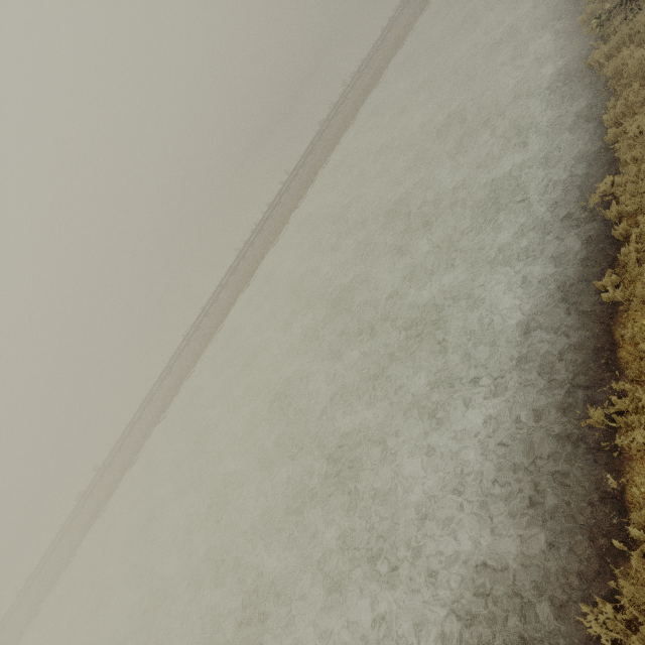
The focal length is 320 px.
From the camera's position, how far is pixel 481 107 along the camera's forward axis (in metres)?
14.4

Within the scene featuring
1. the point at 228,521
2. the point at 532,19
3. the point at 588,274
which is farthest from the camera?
the point at 532,19

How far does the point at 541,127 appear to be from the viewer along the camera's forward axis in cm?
1101

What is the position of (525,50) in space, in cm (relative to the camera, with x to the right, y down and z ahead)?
(879, -1175, 1395)

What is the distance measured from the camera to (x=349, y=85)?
30.8 metres

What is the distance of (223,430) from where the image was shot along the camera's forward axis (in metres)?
17.7

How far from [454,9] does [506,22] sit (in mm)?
9576

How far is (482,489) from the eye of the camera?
7.00 meters

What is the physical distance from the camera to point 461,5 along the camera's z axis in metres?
22.3

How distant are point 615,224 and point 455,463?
676cm

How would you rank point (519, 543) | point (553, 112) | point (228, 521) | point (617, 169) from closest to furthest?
point (519, 543)
point (617, 169)
point (553, 112)
point (228, 521)

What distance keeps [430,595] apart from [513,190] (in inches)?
451

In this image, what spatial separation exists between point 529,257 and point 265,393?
1248 cm

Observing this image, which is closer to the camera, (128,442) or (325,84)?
(128,442)

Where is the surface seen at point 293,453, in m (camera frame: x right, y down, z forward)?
(-1.10, 5.00, 12.37)

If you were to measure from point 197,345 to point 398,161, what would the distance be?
1953 centimetres

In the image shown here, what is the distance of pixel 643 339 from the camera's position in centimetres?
612

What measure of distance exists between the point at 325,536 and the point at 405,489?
10.2ft

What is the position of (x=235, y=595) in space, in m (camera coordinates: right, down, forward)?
(-2.98, 9.31, 11.01)

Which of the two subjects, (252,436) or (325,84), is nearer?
(252,436)

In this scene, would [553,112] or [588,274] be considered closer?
[588,274]
